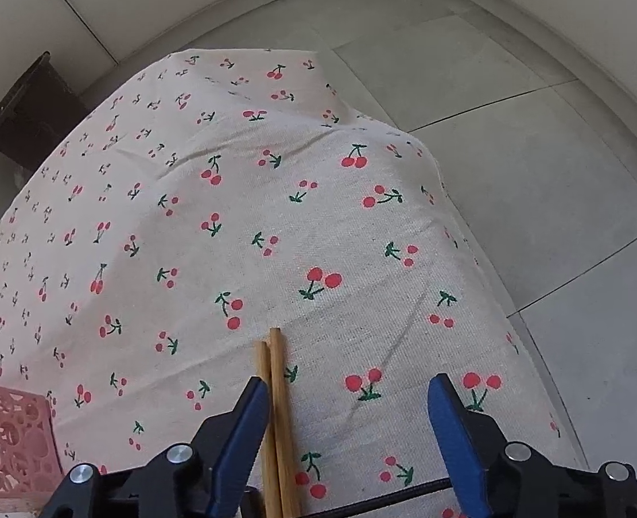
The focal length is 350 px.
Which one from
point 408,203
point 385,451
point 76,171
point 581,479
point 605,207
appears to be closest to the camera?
point 581,479

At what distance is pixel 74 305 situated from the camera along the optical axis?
17.2cm

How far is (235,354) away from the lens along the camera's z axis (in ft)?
0.46

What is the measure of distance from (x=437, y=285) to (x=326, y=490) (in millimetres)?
88

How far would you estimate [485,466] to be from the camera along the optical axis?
0.07 meters

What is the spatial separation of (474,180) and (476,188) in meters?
0.01

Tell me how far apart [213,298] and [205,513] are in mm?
104

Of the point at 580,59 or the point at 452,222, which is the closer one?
the point at 452,222

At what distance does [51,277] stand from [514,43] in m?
0.78

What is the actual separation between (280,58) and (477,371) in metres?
0.27

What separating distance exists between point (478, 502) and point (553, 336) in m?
0.35

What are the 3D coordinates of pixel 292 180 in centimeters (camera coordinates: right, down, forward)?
(-1.3, -3.8, 16.9)

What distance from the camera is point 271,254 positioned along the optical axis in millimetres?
154

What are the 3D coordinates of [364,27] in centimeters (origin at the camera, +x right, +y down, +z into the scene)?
(8.6, -50.4, 64.1)

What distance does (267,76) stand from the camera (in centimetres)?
25.5

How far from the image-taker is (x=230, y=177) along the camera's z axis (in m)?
0.18

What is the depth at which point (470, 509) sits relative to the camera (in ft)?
0.20

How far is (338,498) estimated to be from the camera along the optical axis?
0.11m

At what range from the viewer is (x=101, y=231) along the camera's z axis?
187mm

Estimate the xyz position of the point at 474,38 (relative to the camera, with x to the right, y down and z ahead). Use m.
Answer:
(0.291, -0.446, 0.550)

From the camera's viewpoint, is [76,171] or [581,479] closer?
[581,479]

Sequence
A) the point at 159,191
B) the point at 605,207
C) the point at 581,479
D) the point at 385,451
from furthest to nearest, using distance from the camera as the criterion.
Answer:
the point at 605,207 → the point at 159,191 → the point at 385,451 → the point at 581,479

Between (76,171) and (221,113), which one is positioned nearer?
(221,113)
